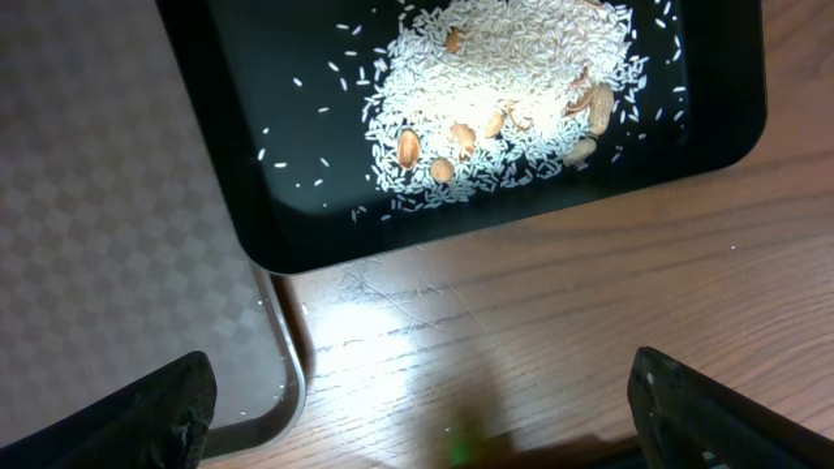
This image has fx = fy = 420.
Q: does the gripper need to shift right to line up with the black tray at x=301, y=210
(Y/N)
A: N
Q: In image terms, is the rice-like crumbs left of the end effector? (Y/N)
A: N
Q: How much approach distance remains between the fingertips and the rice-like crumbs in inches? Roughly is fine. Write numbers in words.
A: Seven inches
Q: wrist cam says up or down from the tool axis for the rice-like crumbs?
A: Up
